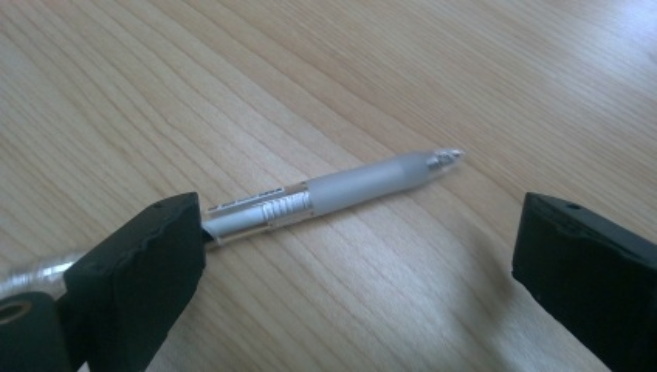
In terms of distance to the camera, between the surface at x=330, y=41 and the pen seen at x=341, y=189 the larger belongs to the surface at x=330, y=41.
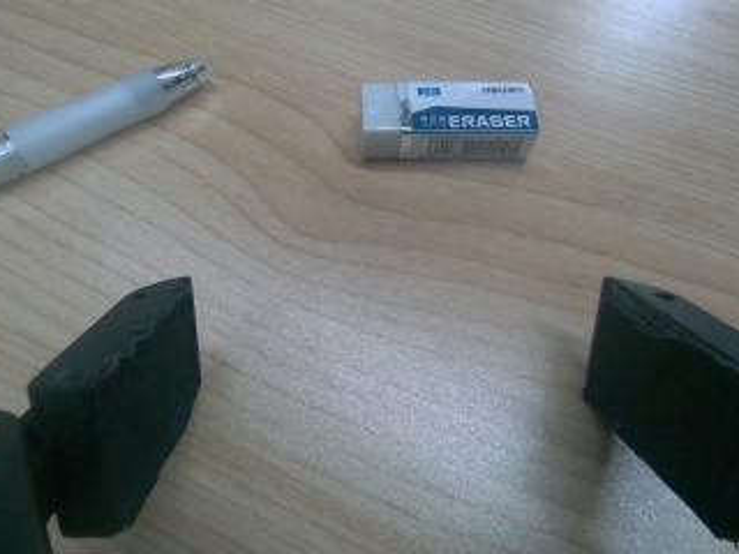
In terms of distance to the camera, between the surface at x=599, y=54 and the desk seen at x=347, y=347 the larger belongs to the surface at x=599, y=54.
